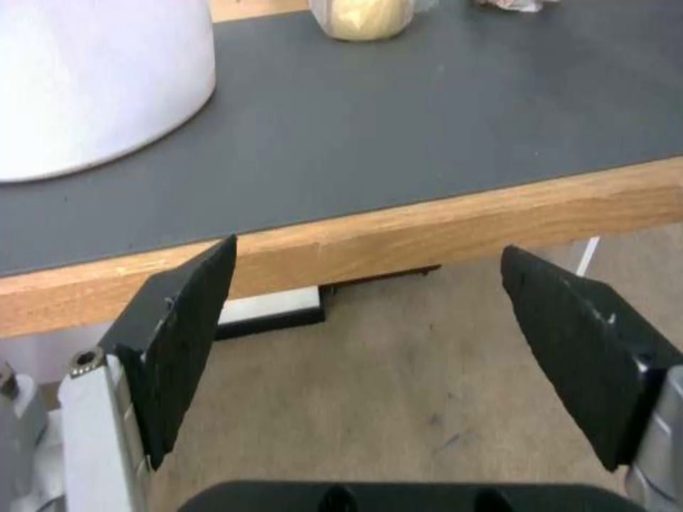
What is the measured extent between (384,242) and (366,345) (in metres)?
0.92

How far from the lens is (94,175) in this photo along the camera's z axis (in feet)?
0.74

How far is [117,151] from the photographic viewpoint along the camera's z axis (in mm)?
230

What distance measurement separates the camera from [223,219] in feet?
0.62

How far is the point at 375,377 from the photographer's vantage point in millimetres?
1001

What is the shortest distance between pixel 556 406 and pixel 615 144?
0.87 meters

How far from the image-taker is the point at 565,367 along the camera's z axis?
0.10 meters

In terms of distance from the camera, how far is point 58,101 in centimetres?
19.9

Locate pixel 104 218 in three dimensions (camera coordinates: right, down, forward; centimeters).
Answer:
(-13.2, -1.6, 19.6)

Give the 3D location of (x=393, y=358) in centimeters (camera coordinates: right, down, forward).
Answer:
(16.5, 22.8, 103.7)

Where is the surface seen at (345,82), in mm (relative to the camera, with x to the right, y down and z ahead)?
(6, -114, 301)

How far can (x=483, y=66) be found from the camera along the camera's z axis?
0.30 m

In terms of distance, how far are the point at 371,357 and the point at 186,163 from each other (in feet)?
2.91

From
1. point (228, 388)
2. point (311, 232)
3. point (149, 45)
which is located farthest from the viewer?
point (228, 388)

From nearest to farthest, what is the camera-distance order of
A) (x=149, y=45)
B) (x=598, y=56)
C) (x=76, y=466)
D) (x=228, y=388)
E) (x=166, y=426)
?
(x=76, y=466), (x=166, y=426), (x=149, y=45), (x=598, y=56), (x=228, y=388)

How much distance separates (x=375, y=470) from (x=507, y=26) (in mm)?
752

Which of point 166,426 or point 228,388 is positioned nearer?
point 166,426

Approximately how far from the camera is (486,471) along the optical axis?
0.81 metres

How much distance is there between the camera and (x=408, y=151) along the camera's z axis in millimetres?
223

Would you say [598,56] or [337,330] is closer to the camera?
[598,56]

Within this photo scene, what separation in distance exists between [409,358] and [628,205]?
2.858 feet

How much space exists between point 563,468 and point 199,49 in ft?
3.20

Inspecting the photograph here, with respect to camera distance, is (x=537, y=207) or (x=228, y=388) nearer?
(x=537, y=207)
